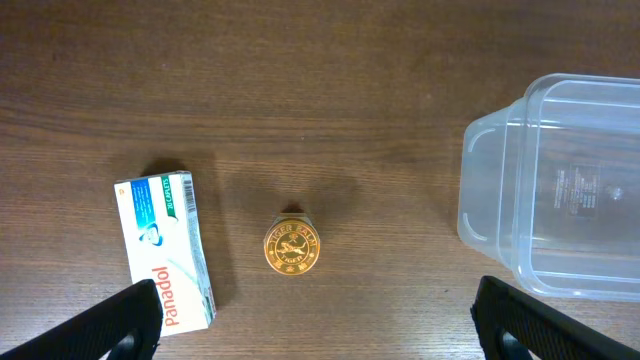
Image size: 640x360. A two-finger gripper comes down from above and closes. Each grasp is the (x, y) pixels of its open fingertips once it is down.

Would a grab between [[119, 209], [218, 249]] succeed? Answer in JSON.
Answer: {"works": true}

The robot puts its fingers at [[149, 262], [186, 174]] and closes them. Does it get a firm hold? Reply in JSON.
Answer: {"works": false, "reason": "too_narrow"}

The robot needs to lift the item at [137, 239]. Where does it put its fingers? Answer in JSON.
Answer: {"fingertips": [[122, 252], [218, 226]]}

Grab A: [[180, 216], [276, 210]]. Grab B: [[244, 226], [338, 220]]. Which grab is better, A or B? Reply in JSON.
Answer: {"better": "B", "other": "finger_hits_object"}

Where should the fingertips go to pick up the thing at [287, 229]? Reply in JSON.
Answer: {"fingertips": [[253, 236], [330, 243]]}

